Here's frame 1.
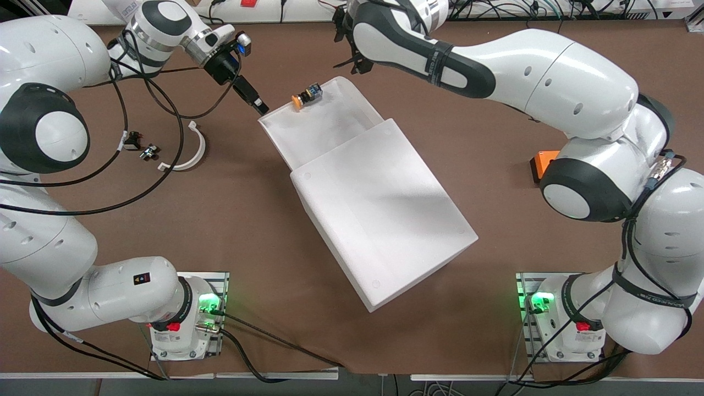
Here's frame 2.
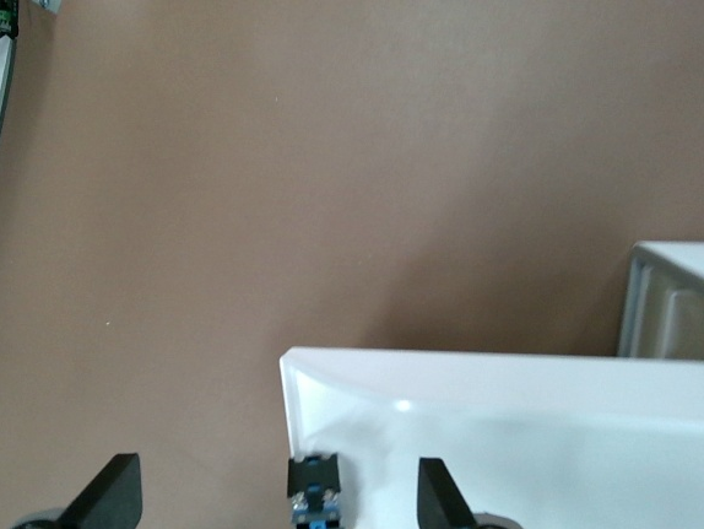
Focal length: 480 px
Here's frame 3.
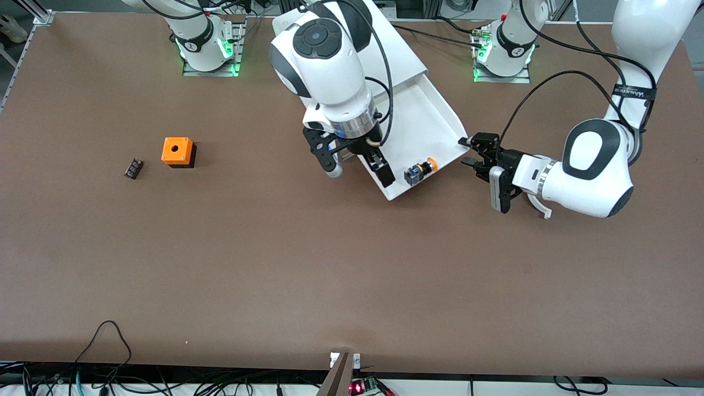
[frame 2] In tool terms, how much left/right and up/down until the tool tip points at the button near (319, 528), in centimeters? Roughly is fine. 1cm right, 8cm down
